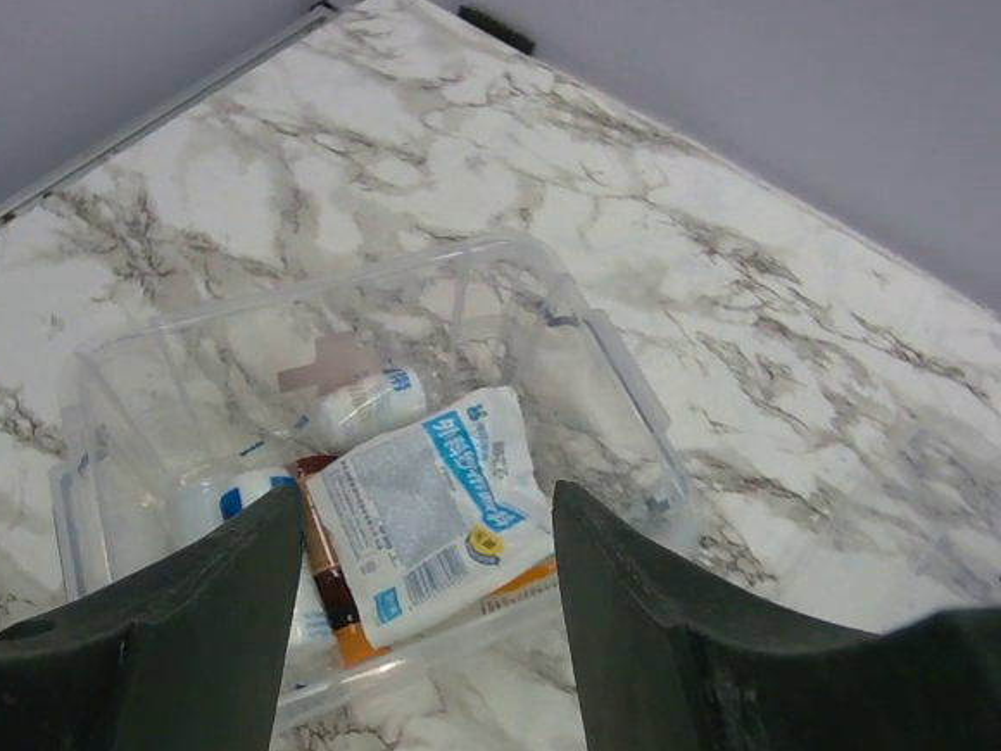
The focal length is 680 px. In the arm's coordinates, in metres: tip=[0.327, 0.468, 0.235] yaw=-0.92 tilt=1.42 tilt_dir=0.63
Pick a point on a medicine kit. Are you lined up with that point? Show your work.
Medicine kit: at (194, 411)
Going straight down, the gripper lands at: (403, 664)
Error right in the image ≈ -0.107 m
Error up in the image ≈ 0.114 m
Image right, in the arm's axes = (cos(yaw), sin(yaw)) = (cos(-0.92), sin(-0.92)) = (0.606, -0.796)
Image up, in the arm's axes = (-sin(yaw), cos(yaw)) = (0.796, 0.606)
Move = error right · image right + error up · image up = -0.107 · (0.606, -0.796) + 0.114 · (0.796, 0.606) = (0.026, 0.154) m
Target = tip + move = (0.327, 0.468) + (0.026, 0.154) = (0.353, 0.622) m
Distance to move = √(0.026² + 0.154²) = 0.156 m
Lined up (within 0.02 m)? 0.156 ≥ 0.02, so no
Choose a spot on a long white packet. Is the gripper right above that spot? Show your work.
Long white packet: at (435, 510)
Going straight down, the gripper lands at: (403, 664)
Error right in the image ≈ 0.013 m
Error up in the image ≈ 0.063 m
Image right, in the arm's axes = (cos(yaw), sin(yaw)) = (cos(-0.92), sin(-0.92)) = (0.606, -0.796)
Image up, in the arm's axes = (-sin(yaw), cos(yaw)) = (0.796, 0.606)
Move = error right · image right + error up · image up = 0.013 · (0.606, -0.796) + 0.063 · (0.796, 0.606) = (0.058, 0.028) m
Target = tip + move = (0.327, 0.468) + (0.058, 0.028) = (0.385, 0.496) m
Distance to move = √(0.058² + 0.028²) = 0.064 m
Lined up (within 0.02 m)? 0.064 ≥ 0.02, so no
